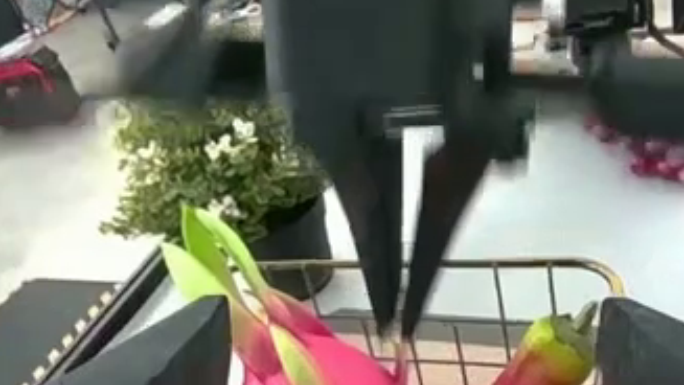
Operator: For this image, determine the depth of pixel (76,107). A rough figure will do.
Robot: 146 inches
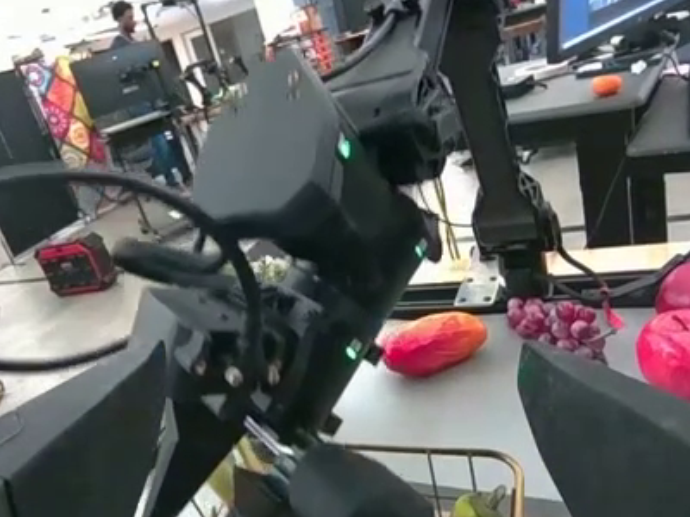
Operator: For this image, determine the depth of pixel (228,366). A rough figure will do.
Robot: 8 inches
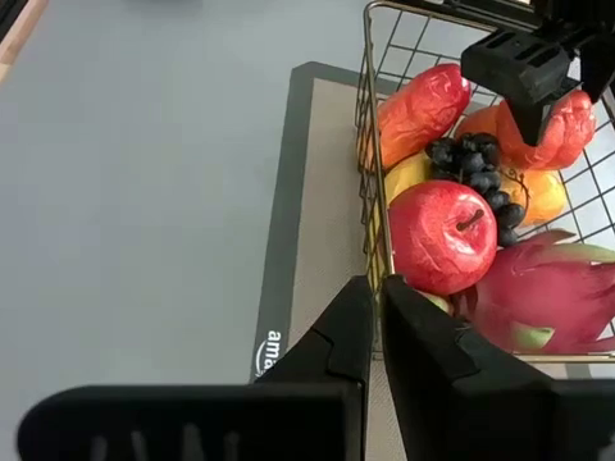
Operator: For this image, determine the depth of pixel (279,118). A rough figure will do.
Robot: 16 inches
